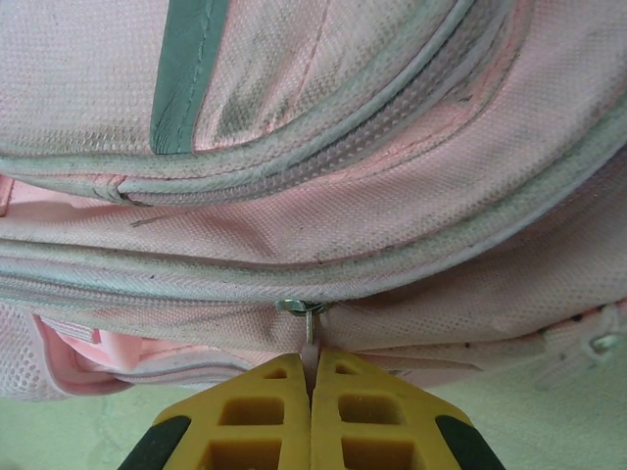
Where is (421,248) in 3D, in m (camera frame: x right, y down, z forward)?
(0.026, 0.003, 0.093)

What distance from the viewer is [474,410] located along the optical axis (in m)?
0.128

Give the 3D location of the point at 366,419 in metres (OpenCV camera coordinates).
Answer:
(0.010, 0.036, 0.074)

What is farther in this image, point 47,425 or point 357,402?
point 47,425

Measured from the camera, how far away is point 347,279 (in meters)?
0.098

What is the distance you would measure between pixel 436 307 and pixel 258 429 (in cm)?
6.6

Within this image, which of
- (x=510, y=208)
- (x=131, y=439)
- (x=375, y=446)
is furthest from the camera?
(x=131, y=439)

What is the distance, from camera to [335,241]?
98 millimetres

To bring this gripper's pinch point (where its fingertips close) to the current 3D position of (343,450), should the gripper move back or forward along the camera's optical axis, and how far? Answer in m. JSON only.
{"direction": "back", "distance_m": 0.036}

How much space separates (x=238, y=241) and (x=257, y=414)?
0.047m

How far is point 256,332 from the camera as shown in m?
0.115

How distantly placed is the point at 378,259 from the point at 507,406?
75 mm

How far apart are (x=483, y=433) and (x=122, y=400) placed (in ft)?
0.593

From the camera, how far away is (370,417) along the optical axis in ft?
0.243

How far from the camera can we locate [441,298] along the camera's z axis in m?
0.110

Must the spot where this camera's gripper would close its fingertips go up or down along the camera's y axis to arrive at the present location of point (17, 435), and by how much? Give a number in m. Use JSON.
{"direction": "down", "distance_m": 0.092}

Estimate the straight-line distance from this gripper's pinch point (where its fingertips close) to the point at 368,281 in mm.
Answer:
27

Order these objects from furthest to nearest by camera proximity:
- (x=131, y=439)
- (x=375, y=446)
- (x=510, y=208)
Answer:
(x=131, y=439)
(x=510, y=208)
(x=375, y=446)

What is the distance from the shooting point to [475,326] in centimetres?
10.8

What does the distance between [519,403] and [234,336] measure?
9.4cm

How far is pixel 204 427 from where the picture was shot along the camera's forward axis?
2.40 inches

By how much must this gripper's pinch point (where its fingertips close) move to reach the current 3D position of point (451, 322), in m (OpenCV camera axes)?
(0.038, -0.010, 0.015)

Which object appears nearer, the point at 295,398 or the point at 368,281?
the point at 295,398

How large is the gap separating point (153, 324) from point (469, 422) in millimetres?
93

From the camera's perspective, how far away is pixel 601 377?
115mm

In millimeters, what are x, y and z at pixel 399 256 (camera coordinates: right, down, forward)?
(21, 5, 94)

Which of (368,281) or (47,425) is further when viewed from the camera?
(47,425)
